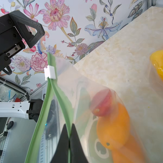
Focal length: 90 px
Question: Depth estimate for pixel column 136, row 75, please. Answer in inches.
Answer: Around 15.4 in

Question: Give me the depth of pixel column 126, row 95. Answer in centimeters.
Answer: Around 37.3 cm

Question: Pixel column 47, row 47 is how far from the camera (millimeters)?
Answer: Around 562 mm

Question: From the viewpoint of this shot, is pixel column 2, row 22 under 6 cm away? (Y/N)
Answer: N

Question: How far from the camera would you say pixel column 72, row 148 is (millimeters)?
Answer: Around 66 mm

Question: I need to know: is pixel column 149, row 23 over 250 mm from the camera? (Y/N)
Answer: Y

